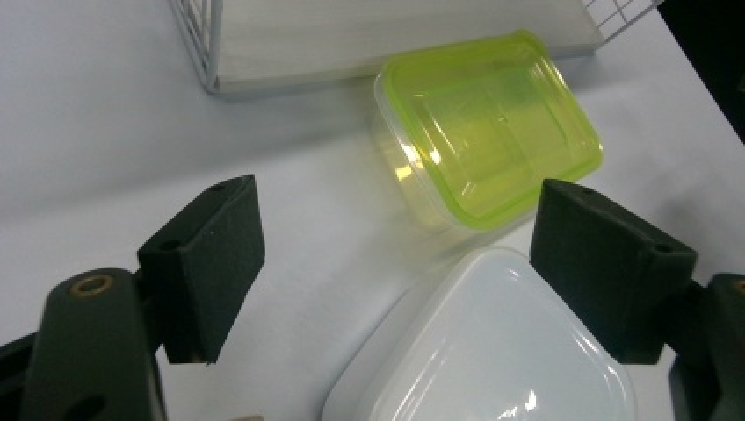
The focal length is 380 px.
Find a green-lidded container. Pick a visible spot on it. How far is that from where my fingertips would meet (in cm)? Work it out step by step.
Where the fingertips would meet: at (389, 194), depth ≈ 10.8 cm
Green-lidded container: at (492, 132), depth ≈ 23.6 cm
Ahead = object depth − fingertip depth = 23.6 − 10.8 = 12.8 cm
Right of the fingertips ≈ 7.0 cm
Down from the fingertips ≈ -4.4 cm
Total distance = √(ahead² + right² + down²) = √(12.8² + 7.0² + (-4.4)²) = 15.2 cm
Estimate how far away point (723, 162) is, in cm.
45.3
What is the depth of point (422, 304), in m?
0.16
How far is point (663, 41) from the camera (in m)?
0.50
